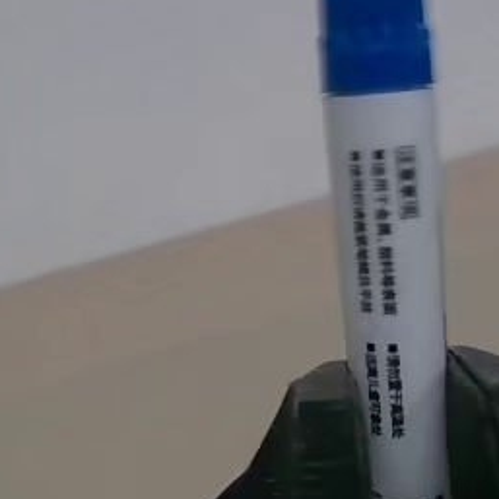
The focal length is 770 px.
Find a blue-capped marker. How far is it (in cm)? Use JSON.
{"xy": [375, 39], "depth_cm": 8.1}
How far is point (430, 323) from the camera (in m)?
0.088
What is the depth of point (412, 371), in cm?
8.9
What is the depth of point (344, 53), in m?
0.083
